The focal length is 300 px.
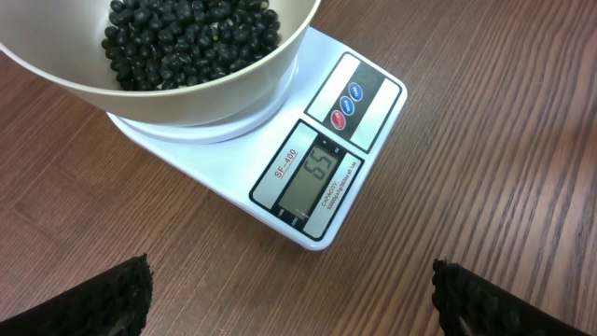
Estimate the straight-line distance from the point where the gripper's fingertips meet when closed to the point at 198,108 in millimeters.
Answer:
92

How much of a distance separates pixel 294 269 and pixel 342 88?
5.41 inches

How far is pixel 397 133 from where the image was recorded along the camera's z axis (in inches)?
9.75

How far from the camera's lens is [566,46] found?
29.6cm

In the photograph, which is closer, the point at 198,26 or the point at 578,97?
the point at 198,26

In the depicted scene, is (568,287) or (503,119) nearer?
(568,287)

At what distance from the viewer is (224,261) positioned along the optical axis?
0.20 m

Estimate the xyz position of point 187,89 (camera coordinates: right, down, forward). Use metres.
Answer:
(-0.046, -0.033, 0.125)

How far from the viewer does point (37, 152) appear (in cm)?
21.6

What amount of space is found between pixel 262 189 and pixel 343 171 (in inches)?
2.30

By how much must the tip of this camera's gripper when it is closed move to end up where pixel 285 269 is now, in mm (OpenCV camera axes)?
(-9, 35, 111)

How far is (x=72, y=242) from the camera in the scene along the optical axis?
0.20m

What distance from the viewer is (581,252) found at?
230mm

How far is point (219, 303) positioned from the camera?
0.20m

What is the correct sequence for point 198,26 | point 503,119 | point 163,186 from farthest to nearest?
point 503,119
point 163,186
point 198,26

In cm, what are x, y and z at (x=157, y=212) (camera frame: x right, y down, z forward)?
(-10.0, 3.0, 21.0)

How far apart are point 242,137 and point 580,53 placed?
0.34 m

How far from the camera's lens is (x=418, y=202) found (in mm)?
230

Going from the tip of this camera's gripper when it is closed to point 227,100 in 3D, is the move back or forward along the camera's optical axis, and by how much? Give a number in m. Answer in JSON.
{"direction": "forward", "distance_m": 0.052}

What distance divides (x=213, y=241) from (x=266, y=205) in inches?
1.84

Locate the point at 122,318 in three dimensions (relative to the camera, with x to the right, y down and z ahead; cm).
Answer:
(-4.9, 4.1, 8.2)

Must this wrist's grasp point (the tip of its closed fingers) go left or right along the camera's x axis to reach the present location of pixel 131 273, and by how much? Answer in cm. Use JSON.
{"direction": "left", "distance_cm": 4.6}

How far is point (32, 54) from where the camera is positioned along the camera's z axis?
144 mm

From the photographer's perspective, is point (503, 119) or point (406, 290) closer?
point (406, 290)

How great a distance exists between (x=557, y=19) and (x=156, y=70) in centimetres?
38.4

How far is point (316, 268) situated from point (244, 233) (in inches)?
2.17

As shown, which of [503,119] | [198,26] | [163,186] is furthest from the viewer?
[503,119]
